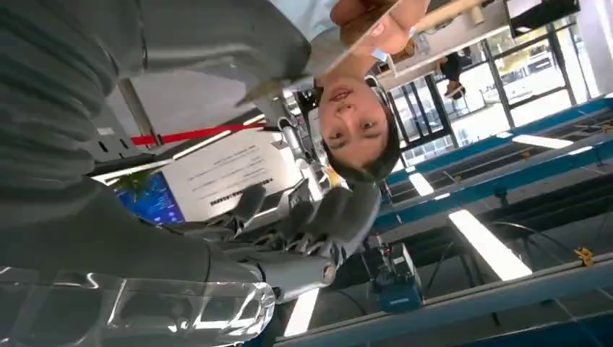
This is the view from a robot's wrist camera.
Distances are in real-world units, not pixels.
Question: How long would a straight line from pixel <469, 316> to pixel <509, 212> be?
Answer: 1.3 m

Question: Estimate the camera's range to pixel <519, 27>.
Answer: 2.0 m

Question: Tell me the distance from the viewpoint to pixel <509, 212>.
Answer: 2.7 m

